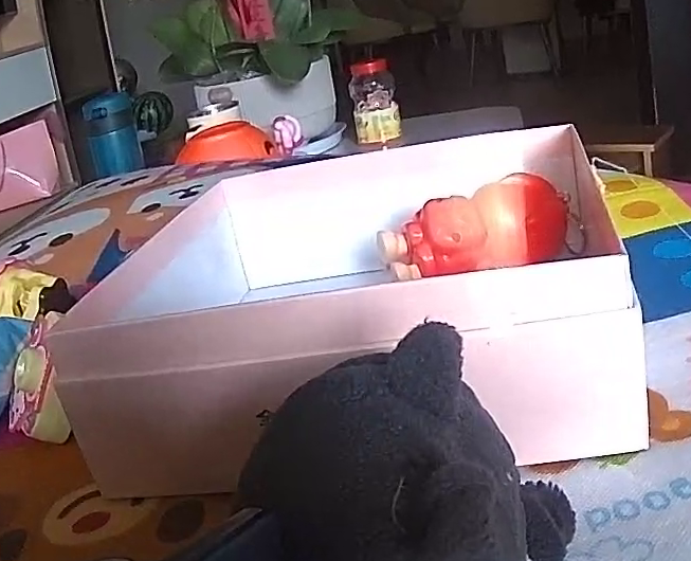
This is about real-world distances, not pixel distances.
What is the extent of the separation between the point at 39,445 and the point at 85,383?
103 mm

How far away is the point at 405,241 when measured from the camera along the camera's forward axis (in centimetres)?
37.3

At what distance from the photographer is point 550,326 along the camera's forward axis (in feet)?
0.726

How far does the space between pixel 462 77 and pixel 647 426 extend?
4.301m

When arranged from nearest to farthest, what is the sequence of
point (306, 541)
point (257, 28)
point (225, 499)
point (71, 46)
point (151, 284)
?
point (306, 541) < point (225, 499) < point (151, 284) < point (257, 28) < point (71, 46)

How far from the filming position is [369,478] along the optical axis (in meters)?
0.135

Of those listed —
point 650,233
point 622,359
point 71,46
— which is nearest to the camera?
point 622,359

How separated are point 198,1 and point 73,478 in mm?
1200

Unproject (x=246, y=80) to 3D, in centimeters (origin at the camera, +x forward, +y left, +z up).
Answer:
(130.3, 17.7, 33.3)

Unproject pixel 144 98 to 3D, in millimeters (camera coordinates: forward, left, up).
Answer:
(3152, 855, 742)

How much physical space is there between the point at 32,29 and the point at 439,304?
2.678m

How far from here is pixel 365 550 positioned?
0.127m

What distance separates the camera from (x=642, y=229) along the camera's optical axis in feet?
1.305

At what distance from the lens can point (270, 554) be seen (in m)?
0.121

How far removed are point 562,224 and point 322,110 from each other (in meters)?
1.038

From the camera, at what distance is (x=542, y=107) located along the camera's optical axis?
330.8 centimetres

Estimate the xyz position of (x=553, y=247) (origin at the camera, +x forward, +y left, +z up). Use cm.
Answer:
(36.4, -9.8, 1.6)

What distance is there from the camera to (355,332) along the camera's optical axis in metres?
0.234

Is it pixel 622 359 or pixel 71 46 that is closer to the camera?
pixel 622 359

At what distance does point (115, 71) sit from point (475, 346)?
305.9 centimetres

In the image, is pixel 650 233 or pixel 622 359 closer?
pixel 622 359

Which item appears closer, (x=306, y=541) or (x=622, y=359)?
(x=306, y=541)

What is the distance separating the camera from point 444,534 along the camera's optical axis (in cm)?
12.6
